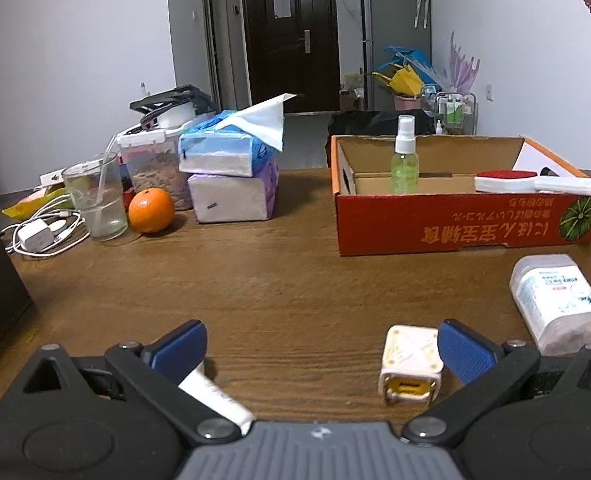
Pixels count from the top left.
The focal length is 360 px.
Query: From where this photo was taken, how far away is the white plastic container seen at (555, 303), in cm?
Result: Roughly 22.1 cm.
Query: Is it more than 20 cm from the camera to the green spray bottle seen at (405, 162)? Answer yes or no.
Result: Yes.
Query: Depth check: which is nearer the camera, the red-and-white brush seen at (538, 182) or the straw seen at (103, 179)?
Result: The red-and-white brush, it seems.
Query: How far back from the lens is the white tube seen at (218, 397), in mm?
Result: It's about 212 mm away.
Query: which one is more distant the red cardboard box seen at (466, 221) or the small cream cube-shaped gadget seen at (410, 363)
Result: The red cardboard box is the farther one.
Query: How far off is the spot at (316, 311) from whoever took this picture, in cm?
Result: That's 31.5 cm.
